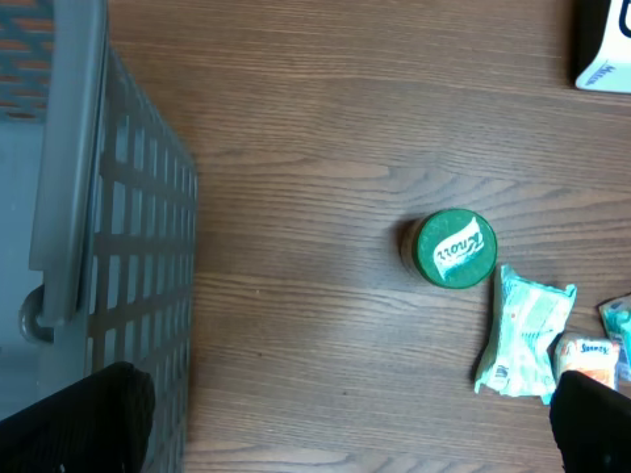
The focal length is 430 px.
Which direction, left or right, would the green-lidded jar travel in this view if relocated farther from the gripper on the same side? Right.
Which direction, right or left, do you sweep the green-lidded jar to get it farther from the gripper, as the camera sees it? Right.
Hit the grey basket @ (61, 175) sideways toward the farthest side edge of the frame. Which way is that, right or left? Right.
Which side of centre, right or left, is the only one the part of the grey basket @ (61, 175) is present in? Left.
